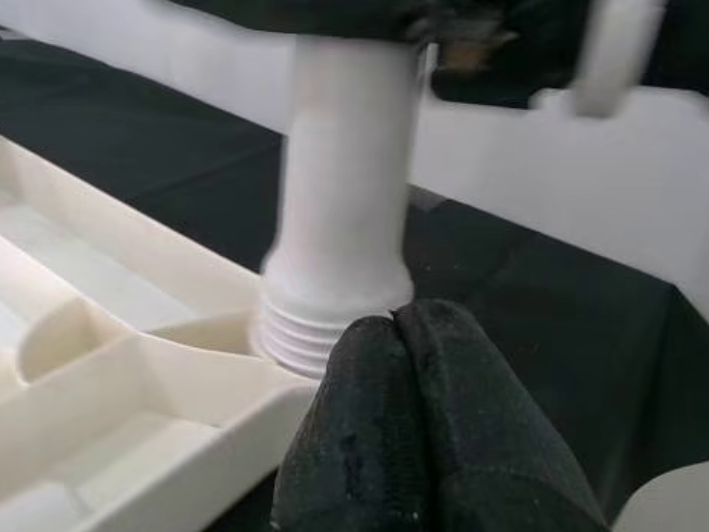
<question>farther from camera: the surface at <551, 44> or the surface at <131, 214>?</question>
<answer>the surface at <131, 214></answer>
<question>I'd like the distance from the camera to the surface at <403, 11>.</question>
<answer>around 0.123 metres</answer>
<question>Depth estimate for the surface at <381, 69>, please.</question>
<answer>around 0.145 metres</answer>
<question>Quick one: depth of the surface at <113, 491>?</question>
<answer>around 0.173 metres</answer>
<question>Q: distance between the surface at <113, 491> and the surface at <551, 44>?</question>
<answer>around 0.157 metres</answer>
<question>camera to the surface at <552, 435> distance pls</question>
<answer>around 0.066 metres</answer>
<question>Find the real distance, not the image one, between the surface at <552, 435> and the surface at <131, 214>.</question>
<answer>around 0.243 metres</answer>
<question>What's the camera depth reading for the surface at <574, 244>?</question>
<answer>around 0.378 metres</answer>
